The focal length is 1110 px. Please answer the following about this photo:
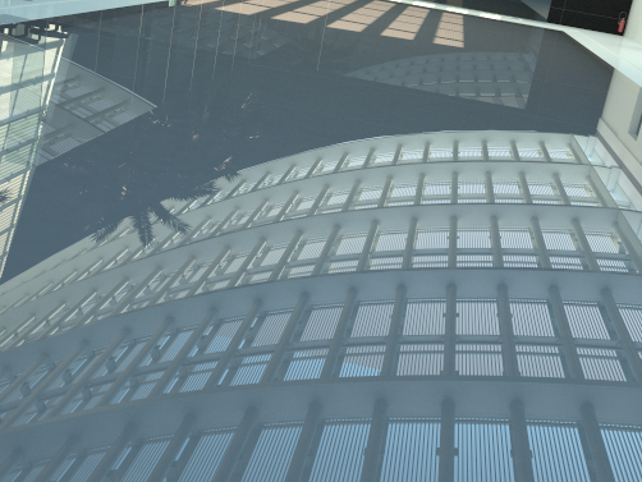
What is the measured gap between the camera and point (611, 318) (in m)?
5.82

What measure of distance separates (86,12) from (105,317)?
1274 centimetres

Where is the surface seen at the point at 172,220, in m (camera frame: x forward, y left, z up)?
(6.17, 0.82, 0.11)

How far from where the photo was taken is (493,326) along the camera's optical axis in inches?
210

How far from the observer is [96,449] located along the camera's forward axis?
11.1 ft

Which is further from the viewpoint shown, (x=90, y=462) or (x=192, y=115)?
(x=192, y=115)

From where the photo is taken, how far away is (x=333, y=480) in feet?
11.4

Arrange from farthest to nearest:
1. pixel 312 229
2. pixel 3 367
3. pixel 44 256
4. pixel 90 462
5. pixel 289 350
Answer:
pixel 312 229 → pixel 44 256 → pixel 289 350 → pixel 3 367 → pixel 90 462

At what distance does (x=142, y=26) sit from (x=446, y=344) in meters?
11.9

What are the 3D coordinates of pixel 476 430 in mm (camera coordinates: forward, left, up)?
(4078, -570, -696)

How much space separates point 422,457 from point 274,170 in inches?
173

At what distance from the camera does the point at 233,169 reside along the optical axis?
7.74 metres

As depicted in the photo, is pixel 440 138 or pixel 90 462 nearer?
pixel 90 462

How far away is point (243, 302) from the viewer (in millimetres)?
5019

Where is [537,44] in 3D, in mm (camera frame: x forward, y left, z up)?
(27253, -5071, 4565)

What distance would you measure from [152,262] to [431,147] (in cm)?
513

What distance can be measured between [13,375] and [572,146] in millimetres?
8772

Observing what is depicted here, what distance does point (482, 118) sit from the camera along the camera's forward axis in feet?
41.4

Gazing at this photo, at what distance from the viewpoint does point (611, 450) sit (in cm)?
412

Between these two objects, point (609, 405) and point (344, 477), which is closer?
point (344, 477)

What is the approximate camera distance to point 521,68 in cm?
1983

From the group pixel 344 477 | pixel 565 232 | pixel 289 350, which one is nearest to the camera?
pixel 344 477

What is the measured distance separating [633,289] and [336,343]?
2.46 metres
